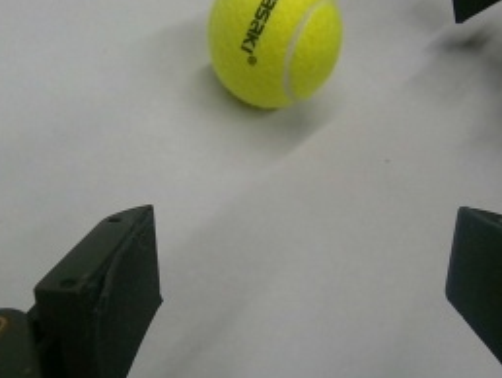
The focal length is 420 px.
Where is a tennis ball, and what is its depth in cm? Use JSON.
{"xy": [273, 30], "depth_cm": 17.9}
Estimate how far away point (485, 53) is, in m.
0.329
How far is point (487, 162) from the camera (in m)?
0.266
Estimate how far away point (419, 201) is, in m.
0.232
